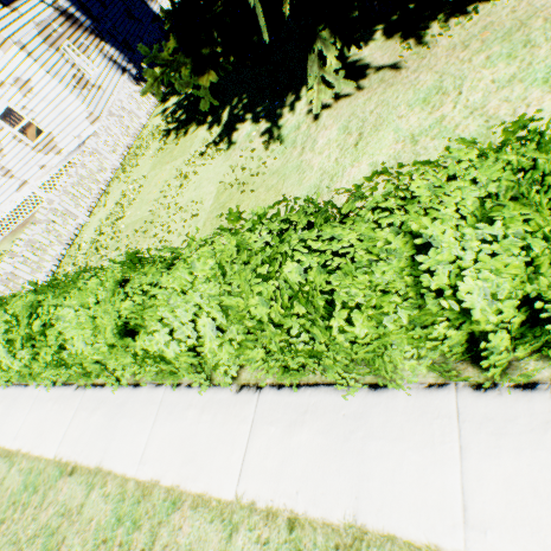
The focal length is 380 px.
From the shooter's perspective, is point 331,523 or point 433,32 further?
point 433,32

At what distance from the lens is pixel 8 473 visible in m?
7.08

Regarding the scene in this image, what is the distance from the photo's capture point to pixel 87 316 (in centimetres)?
438

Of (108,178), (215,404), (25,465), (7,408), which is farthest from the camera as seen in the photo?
(108,178)

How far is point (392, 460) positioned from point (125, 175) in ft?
40.3

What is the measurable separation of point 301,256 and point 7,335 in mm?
4824

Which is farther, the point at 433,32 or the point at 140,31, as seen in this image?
the point at 140,31

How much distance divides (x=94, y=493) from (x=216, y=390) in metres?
2.24

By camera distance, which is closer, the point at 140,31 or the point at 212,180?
the point at 212,180

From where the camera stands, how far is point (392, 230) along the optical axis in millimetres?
2415

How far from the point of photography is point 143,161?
12609mm

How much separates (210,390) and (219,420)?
0.47 metres

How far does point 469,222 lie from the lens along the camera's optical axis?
7.16 ft

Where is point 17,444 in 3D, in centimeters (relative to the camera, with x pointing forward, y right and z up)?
(745, -467, -306)

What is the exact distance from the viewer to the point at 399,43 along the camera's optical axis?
6.73m

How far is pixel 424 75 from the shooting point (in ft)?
19.3

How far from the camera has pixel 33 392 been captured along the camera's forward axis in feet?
26.9

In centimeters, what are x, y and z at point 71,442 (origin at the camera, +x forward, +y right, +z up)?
(640, -319, -262)

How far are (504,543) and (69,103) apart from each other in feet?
58.4

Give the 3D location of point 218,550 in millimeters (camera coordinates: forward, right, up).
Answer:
(3857, -529, -2640)

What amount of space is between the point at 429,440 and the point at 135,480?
12.4 ft

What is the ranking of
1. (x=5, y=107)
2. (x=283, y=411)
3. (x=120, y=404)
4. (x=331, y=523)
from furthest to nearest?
1. (x=5, y=107)
2. (x=120, y=404)
3. (x=283, y=411)
4. (x=331, y=523)

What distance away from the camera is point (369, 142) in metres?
5.86
